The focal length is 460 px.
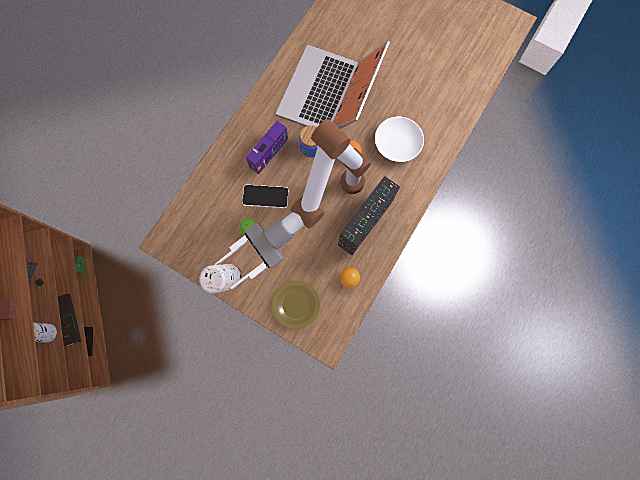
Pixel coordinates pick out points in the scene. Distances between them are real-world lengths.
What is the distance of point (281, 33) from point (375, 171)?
148.2 cm

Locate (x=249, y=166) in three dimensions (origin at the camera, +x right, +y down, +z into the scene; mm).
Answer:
(-242, -253, 1570)

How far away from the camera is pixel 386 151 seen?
5.231 ft

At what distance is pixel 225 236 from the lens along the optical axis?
153.1 centimetres

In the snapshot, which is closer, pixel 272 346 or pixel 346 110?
pixel 346 110

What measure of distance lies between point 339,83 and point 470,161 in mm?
1106

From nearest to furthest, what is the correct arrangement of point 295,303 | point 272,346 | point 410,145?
point 295,303
point 410,145
point 272,346

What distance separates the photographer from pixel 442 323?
226.1 cm

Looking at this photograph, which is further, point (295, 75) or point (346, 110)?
point (295, 75)

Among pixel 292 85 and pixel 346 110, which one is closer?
pixel 346 110

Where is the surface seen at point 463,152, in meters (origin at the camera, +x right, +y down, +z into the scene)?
(0.776, -0.473, 2.472)

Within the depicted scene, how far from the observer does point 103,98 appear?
2541 mm

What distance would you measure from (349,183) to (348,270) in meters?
0.294

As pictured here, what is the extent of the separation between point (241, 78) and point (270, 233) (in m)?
1.652

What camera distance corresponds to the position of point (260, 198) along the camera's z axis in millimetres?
1553

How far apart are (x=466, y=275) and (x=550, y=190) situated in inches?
26.03

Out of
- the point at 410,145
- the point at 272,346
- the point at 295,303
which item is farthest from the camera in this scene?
the point at 272,346

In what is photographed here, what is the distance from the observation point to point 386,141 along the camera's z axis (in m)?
1.607

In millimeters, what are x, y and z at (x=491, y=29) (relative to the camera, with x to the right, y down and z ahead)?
(645, -792, 1718)

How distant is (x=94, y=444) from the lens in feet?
6.983

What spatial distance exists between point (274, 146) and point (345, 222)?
1.153 feet

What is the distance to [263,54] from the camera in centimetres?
260.8

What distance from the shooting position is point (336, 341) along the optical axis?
1.452 m
